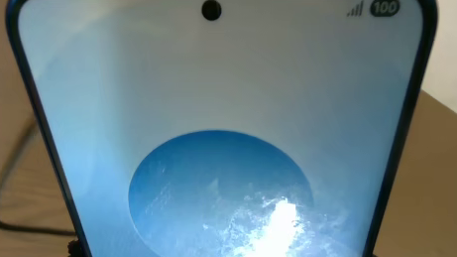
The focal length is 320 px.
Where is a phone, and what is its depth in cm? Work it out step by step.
Position in the image: (222, 90)
Endpoints: (51, 156), (399, 156)
Size in the image = 399 − 51 = 348 px
Actual size ≈ 7.8 cm
Distance from the camera = focal length × actual size / size in the image = 320 × 7.8 / 348 = 7.2 cm
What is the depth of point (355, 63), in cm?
6.1
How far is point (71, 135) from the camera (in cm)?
7.1
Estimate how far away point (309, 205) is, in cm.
7.6
